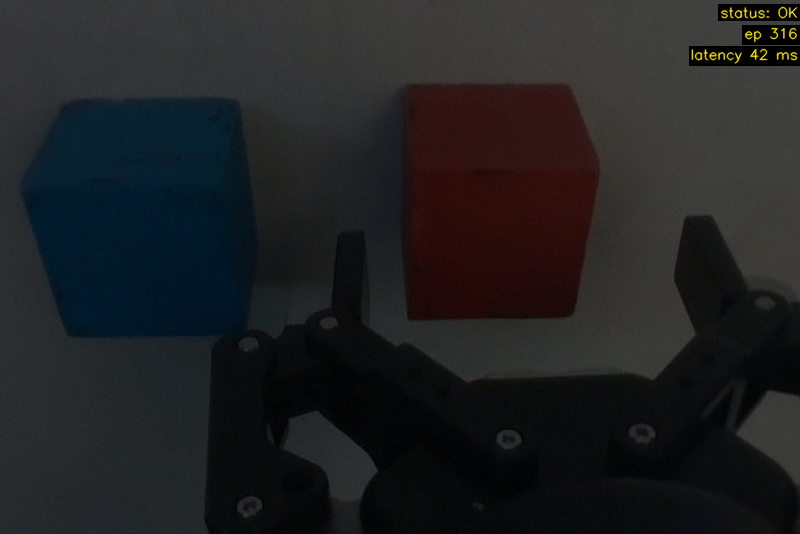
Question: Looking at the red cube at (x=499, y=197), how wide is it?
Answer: The width across the red cube at (x=499, y=197) works out to 4.9 cm.

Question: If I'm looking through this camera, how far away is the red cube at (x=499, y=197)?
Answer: In camera coordinates, the red cube at (x=499, y=197) has a depth of 22.9 cm.

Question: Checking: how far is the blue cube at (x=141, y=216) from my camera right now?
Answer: Looking through the camera, the blue cube at (x=141, y=216) is about 22.7 cm away.

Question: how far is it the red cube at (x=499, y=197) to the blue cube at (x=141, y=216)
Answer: The estimated distance from the blue cube at (x=141, y=216) to the red cube at (x=499, y=197) is 9.1 cm.

